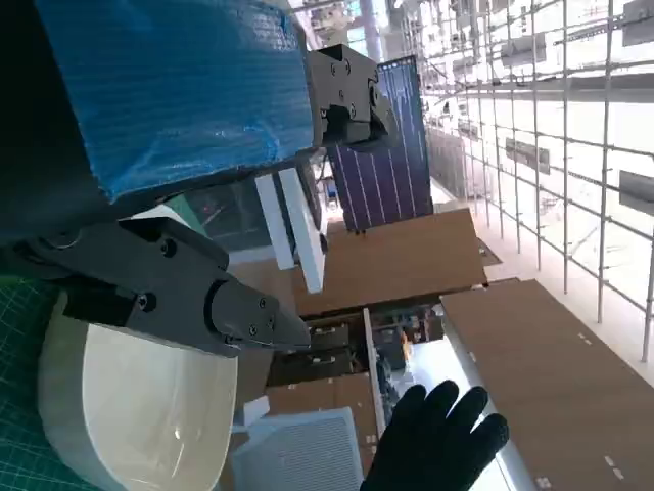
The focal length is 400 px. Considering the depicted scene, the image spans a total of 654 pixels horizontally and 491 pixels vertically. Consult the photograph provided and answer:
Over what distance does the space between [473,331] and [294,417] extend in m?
1.76

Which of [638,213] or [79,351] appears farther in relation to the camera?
[638,213]

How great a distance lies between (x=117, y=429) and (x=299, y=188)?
1.15 metres

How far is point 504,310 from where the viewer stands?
266.5 centimetres

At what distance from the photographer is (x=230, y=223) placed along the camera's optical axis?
1722mm

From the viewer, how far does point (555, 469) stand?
5.369 feet

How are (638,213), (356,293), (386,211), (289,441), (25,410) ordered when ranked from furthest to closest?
(356,293)
(638,213)
(386,211)
(289,441)
(25,410)

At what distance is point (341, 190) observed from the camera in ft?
5.01

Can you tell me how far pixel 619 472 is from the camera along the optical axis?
156.9 cm

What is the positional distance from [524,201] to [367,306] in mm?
1824

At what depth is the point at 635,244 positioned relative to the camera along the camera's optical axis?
8.294 ft

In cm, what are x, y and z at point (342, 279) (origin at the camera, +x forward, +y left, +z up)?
(356.8, -15.2, -28.1)

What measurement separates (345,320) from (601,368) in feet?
5.96

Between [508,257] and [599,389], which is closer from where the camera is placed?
[599,389]

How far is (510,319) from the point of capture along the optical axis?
100.96 inches

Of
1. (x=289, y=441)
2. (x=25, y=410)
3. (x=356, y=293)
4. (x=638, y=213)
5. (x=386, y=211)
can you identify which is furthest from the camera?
(x=356, y=293)

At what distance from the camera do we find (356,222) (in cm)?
156.1

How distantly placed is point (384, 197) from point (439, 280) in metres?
2.08

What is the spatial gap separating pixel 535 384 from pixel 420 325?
4.078ft

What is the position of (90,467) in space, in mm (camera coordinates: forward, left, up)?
(252, 150, -140)

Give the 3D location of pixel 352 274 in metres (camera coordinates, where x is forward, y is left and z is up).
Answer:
(3.572, -0.234, -0.236)

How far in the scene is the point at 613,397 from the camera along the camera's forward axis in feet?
6.14

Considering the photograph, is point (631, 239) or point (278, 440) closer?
point (278, 440)
